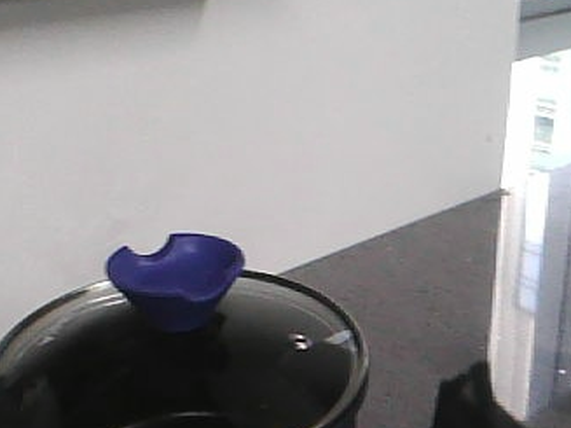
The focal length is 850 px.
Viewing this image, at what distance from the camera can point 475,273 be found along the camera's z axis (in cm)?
76.0

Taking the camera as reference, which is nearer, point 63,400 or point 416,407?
point 63,400

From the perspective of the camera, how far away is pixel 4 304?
0.627 metres

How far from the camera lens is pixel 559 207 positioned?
888 millimetres

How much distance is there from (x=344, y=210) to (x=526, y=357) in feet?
0.806

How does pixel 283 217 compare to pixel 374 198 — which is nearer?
pixel 283 217

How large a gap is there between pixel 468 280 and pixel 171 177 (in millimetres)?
270

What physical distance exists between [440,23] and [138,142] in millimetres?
340

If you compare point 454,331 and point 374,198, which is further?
point 374,198

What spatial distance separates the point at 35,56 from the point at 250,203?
238 millimetres

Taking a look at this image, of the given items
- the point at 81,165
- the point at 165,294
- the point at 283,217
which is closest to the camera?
the point at 165,294

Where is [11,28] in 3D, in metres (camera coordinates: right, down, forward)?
(-0.185, -0.125, 0.568)

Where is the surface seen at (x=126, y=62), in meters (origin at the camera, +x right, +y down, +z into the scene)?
(-0.118, -0.113, 0.630)

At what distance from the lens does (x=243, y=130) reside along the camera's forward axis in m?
0.718

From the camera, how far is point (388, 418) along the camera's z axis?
577 millimetres

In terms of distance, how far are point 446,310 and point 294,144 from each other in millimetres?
194

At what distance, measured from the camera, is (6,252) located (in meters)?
0.615

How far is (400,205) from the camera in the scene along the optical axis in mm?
874

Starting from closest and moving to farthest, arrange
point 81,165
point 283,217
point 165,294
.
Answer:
point 165,294 → point 81,165 → point 283,217

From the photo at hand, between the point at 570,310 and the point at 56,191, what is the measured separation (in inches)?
16.26

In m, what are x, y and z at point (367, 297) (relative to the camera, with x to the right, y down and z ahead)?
(0.068, 0.070, 0.722)

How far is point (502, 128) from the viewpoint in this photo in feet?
3.080

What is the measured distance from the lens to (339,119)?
78.5cm
